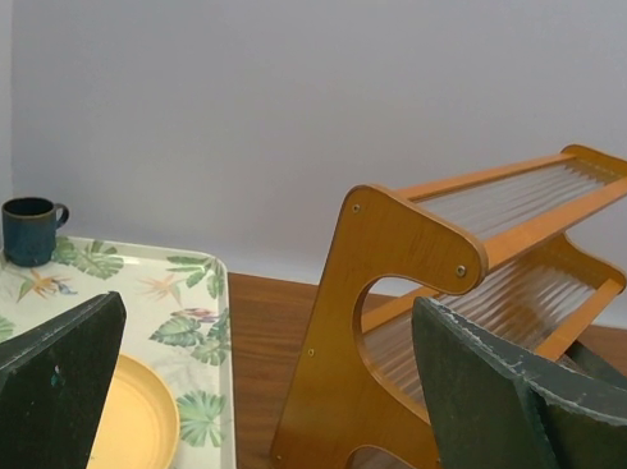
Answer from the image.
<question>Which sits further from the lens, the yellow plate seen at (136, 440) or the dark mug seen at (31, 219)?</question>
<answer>dark mug</answer>
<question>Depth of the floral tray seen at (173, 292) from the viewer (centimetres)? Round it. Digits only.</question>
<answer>69</answer>
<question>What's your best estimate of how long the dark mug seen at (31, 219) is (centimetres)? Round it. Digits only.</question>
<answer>9</answer>
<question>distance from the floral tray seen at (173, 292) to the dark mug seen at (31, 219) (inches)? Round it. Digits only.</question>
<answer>8</answer>
